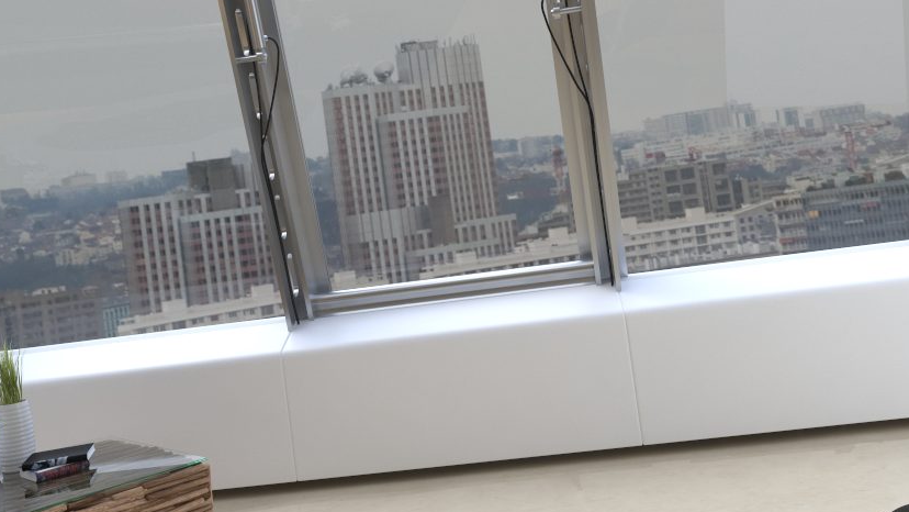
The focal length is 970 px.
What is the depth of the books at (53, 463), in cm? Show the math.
Opposite edges: (20, 465), (93, 452)
True span ≈ 26.8 cm
Apparent span = √((93 - 20)² + (465 - 452)²) = 74 px
Distance = focal length × true span / apparent span = 970 × 26.8 / 74 = 351.3 cm
